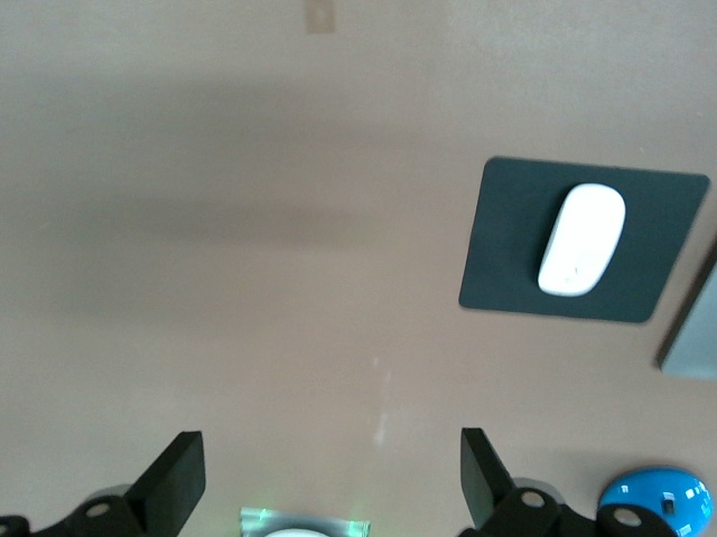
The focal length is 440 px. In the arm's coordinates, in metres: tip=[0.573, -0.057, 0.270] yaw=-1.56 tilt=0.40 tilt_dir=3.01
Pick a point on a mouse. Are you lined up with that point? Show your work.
Mouse: at (586, 234)
Spot straight below the gripper: (366, 199)
Error right in the image ≈ 0.203 m
Error up in the image ≈ -0.025 m
Image right, in the arm's axes = (cos(yaw), sin(yaw)) = (cos(-1.56), sin(-1.56)) = (0.011, -1.000)
Image up, in the arm's axes = (-sin(yaw), cos(yaw)) = (1.000, 0.011)
Move = error right * image right + error up * image up = 0.203 * (0.011, -1.000) + (-0.025) * (1.000, 0.011) = (-0.023, -0.203) m
Target = tip + move = (0.573, -0.057) + (-0.023, -0.203) = (0.550, -0.260) m
Length of the move = sqrt((-0.023)^2 + (-0.203)^2) = 0.204 m
Lined up (within 0.02 m)? 0.204 >= 0.02, so no
